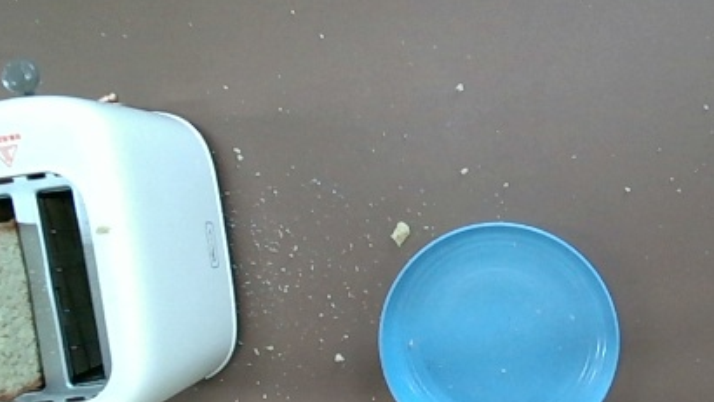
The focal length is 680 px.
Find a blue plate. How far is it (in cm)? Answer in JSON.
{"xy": [500, 324], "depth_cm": 57.2}
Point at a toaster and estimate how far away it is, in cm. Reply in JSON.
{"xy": [107, 185], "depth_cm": 42.3}
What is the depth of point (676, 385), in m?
0.573
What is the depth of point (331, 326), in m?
0.586
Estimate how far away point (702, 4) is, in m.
0.543
